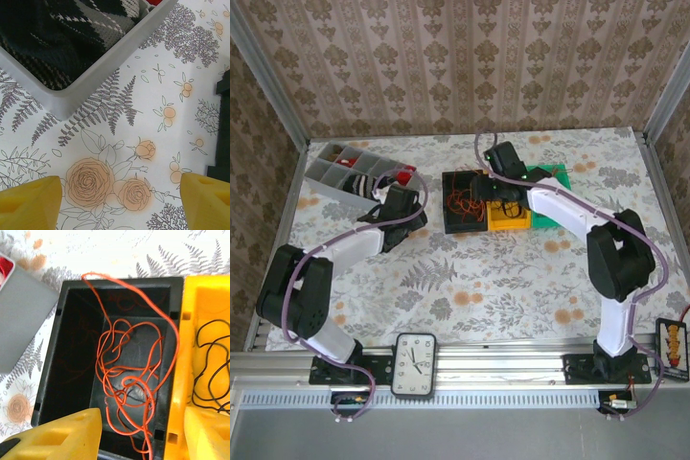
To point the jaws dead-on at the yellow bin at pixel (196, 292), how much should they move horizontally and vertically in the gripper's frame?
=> 4.4 centimetres to the right / 4.7 centimetres up
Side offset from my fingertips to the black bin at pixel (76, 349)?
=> 6.9 centimetres to the left
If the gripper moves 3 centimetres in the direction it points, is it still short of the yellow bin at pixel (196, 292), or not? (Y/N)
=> Y
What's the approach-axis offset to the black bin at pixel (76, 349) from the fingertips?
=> roughly 11.3 centimetres
